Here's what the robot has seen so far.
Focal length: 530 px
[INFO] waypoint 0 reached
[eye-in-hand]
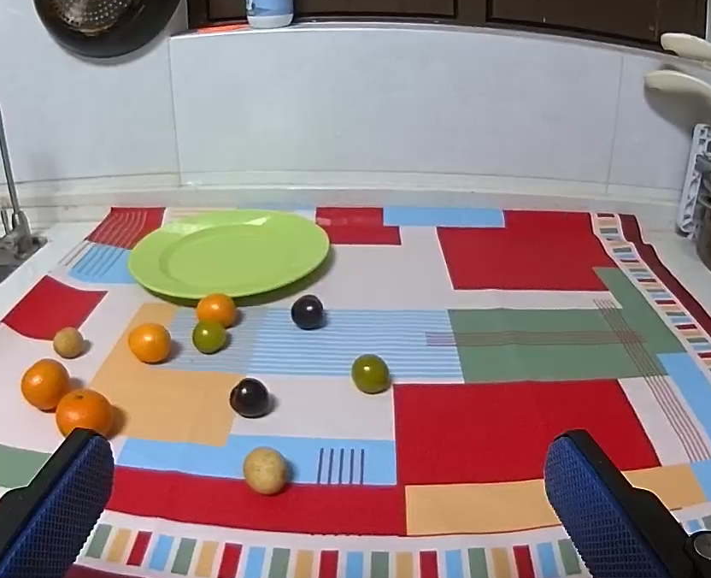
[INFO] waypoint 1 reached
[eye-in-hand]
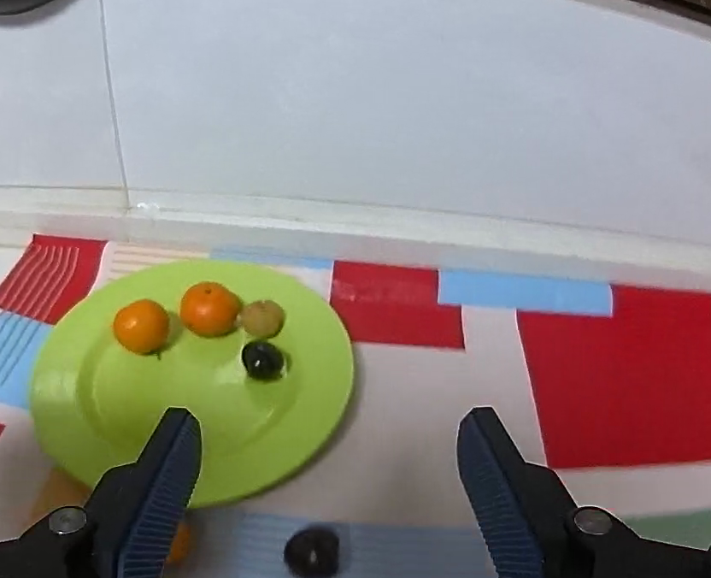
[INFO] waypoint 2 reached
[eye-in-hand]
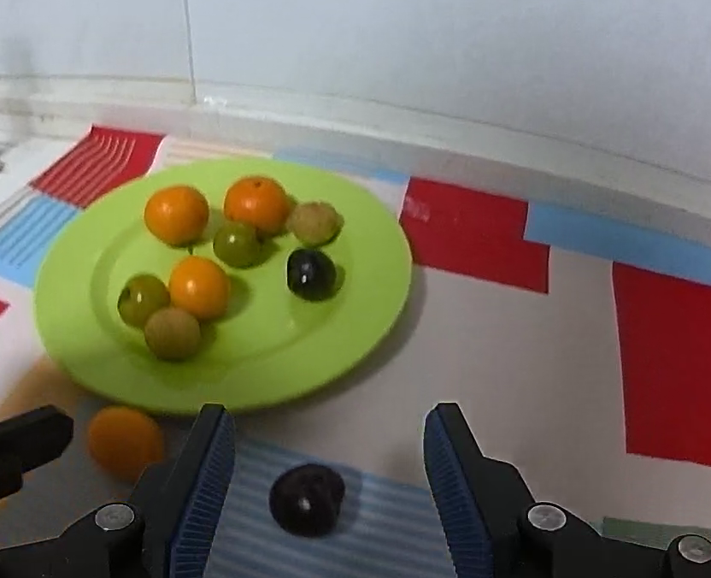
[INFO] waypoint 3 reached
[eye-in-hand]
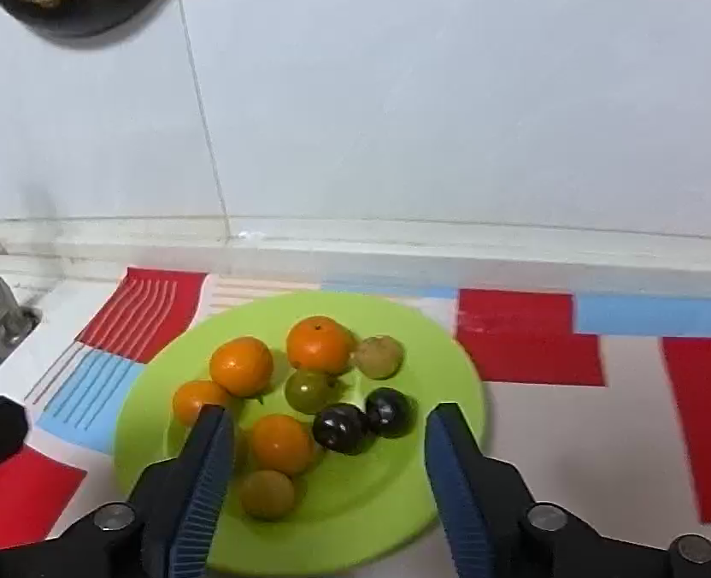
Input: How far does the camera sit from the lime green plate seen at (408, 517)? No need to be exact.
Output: 23 centimeters
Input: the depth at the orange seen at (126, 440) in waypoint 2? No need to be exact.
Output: 19 centimeters
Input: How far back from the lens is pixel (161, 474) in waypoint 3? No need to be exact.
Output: 9 centimeters
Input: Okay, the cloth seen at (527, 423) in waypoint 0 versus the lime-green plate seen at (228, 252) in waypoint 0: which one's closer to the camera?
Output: the cloth
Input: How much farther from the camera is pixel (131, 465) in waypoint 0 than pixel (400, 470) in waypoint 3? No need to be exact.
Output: 4 centimeters
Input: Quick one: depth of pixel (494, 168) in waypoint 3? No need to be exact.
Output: 34 centimeters
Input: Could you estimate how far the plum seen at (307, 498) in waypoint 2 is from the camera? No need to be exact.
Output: 18 centimeters
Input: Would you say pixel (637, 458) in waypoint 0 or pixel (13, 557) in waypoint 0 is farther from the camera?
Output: pixel (637, 458) in waypoint 0
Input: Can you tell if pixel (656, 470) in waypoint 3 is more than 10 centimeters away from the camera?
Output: yes
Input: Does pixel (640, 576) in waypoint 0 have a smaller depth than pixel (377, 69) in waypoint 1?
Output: yes
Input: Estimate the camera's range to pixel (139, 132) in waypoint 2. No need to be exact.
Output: 40 centimeters
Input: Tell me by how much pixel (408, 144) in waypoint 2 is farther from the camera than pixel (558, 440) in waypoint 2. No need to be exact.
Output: 13 centimeters
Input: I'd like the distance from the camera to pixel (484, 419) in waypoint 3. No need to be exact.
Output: 30 centimeters
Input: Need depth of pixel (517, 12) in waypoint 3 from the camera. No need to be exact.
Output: 27 centimeters
